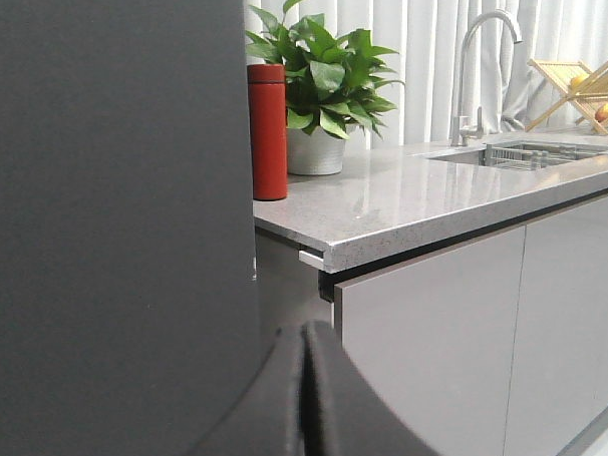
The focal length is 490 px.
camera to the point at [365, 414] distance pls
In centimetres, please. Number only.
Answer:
7.6
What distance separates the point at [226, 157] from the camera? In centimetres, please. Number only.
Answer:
44.4
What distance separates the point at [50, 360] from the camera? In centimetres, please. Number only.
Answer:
38.1
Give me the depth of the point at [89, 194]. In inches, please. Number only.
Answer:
14.7
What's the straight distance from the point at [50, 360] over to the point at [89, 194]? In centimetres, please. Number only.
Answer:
13.0
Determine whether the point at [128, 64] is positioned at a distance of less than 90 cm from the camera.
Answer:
yep
